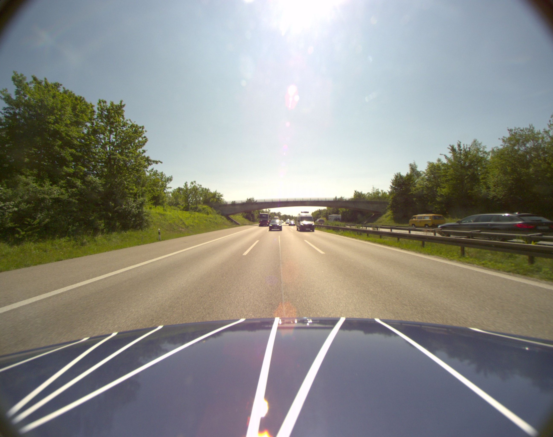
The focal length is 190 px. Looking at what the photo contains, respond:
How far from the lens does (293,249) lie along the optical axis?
10.6 m

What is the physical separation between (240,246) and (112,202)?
1292 cm

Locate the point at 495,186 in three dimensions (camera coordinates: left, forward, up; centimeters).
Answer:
(-2921, 2609, 464)

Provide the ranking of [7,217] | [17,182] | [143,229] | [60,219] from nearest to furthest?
[7,217]
[17,182]
[60,219]
[143,229]

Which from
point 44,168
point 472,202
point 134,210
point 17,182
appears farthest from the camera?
point 472,202

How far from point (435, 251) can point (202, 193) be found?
62.0 meters

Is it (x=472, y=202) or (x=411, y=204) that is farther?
(x=411, y=204)

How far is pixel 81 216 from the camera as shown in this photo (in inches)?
545

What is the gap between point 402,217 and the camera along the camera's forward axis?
156 feet

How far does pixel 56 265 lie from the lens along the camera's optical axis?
819 cm

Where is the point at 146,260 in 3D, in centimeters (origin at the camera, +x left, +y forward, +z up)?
(579, 861, -178)

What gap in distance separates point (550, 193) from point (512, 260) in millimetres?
24095

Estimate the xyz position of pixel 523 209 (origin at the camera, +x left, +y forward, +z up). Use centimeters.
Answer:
(-3145, 2483, 142)

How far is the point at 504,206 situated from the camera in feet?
91.7

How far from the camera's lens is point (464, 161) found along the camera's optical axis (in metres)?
35.6

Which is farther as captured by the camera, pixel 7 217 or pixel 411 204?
pixel 411 204

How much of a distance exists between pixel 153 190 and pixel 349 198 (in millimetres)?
55361

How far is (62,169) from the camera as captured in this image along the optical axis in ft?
44.6

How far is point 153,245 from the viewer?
1401 centimetres

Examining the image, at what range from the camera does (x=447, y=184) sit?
116 feet

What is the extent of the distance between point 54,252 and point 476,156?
57.0m

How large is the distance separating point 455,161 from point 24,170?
51829mm

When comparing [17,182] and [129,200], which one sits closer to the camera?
[17,182]
